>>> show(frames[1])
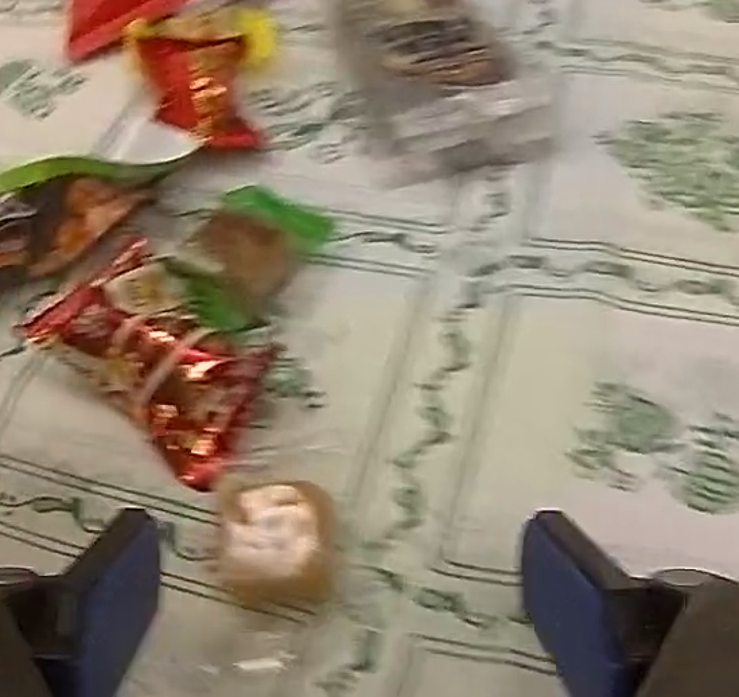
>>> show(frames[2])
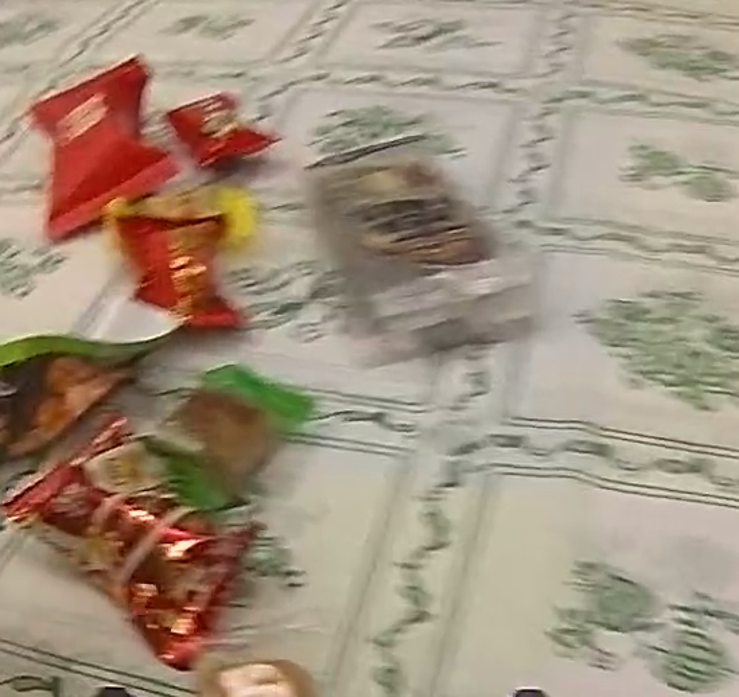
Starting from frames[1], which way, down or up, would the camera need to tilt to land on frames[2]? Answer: up
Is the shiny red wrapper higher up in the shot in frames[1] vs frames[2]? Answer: yes
